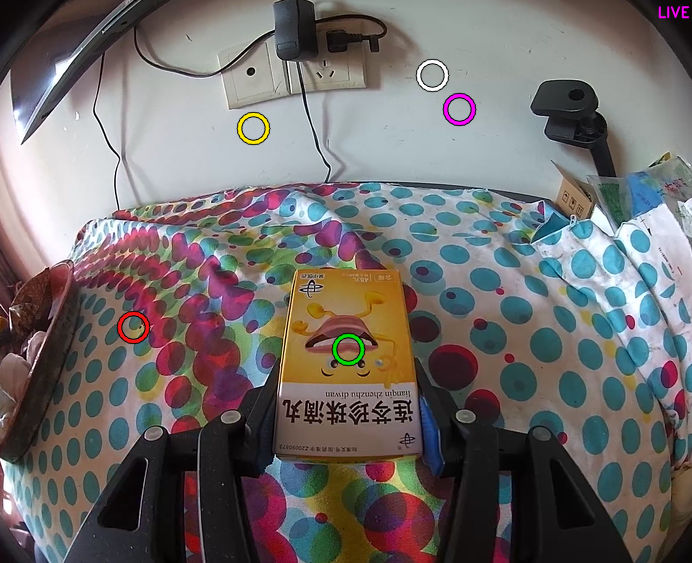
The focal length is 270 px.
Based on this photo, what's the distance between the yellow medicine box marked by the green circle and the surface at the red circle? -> About 204 millimeters, straight-line.
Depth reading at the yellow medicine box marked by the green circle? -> Maybe 100 millimeters.
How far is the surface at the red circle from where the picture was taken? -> I'd say 181 millimeters.
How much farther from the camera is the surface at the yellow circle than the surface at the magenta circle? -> By about 50 millimeters.
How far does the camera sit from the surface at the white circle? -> That's 216 millimeters.
